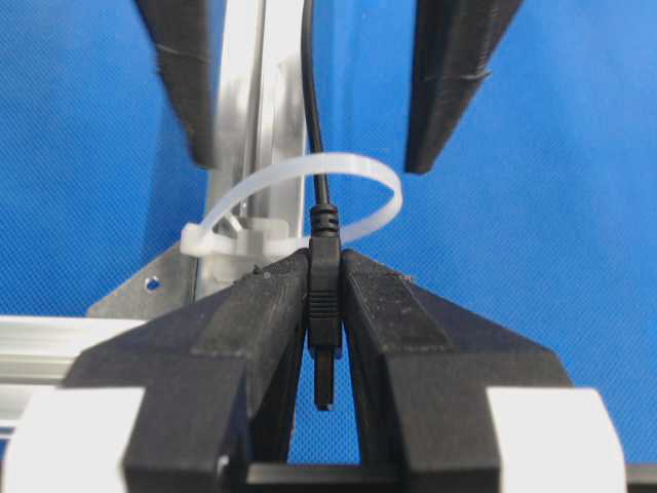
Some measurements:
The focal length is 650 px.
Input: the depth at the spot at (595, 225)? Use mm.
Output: It's 232mm away.
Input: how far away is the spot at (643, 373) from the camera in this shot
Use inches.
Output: About 8.2in.
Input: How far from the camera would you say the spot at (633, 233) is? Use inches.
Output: 9.1in or so.
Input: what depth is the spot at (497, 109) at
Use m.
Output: I'd estimate 0.250m.
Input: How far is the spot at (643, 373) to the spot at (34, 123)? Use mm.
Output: Looks like 222mm.
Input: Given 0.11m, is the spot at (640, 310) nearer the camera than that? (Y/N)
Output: N
